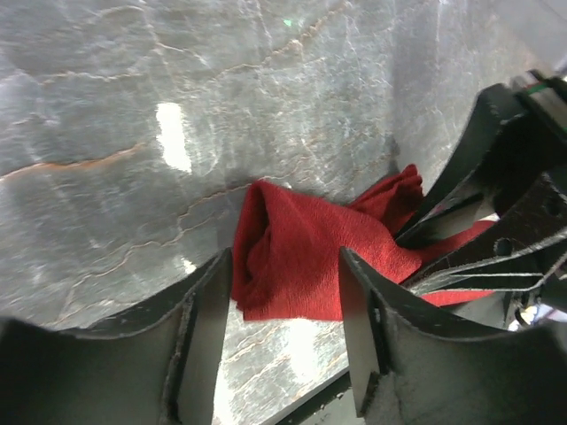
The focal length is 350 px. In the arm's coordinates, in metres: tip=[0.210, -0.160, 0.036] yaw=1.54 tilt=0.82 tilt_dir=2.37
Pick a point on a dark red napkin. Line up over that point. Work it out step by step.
Dark red napkin: pixel (292, 234)
Going straight down, the gripper lands at: (275, 251)
Error right in the picture ≈ 0.010 m
Error up in the picture ≈ 0.006 m
Picture right, in the arm's axes = (cos(yaw), sin(yaw)) = (cos(1.54), sin(1.54)) = (0.031, 1.000)
Picture up, in the arm's axes = (-sin(yaw), cos(yaw)) = (-1.000, 0.031)
Move = error right × picture right + error up × picture up = 0.010 × (0.031, 1.000) + 0.006 × (-1.000, 0.031) = (-0.006, 0.010) m
Goal = tip + move = (0.210, -0.160) + (-0.006, 0.010) = (0.204, -0.150) m
Length of the move = √((-0.006)² + 0.010²) = 0.012 m
Lined up to begin with (within 0.02 m)? 0.012 < 0.02, so yes
